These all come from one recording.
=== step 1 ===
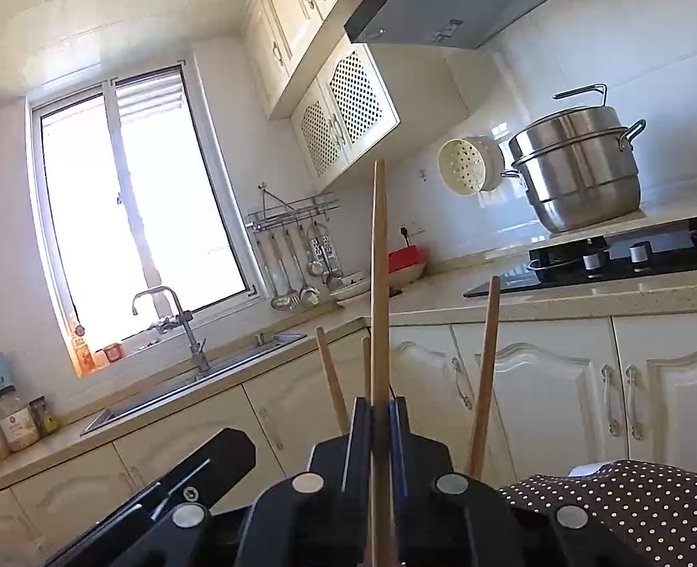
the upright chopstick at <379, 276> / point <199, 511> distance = 10.1 cm
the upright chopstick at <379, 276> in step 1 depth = 14.1 cm
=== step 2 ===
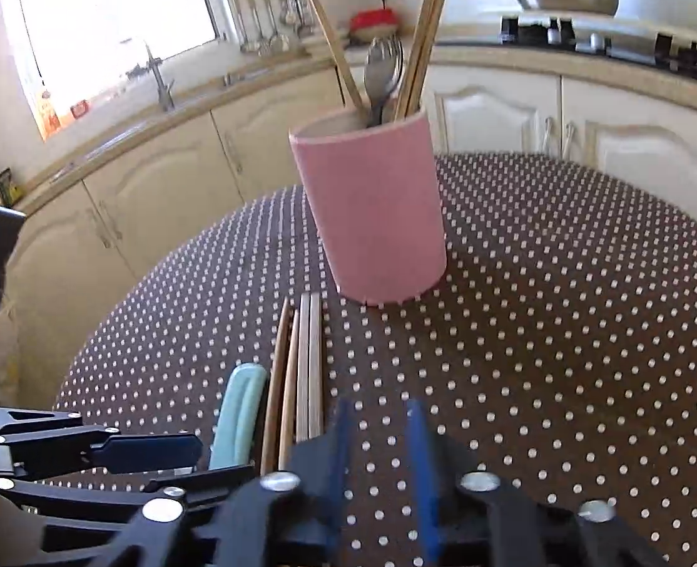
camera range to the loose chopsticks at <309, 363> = 21.7 cm
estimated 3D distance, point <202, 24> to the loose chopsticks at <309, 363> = 178.9 cm
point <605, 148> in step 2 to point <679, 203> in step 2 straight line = 16.0 cm
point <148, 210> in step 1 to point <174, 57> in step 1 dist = 86.9 cm
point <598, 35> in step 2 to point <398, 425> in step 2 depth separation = 31.0 cm
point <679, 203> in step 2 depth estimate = 43.2 cm
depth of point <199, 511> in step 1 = 6.3 cm
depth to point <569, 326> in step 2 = 19.6 cm
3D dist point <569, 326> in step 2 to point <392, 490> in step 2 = 13.6 cm
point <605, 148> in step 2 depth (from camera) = 52.2 cm
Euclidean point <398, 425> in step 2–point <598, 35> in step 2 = 75.3 cm
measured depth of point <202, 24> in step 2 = 135.6 cm
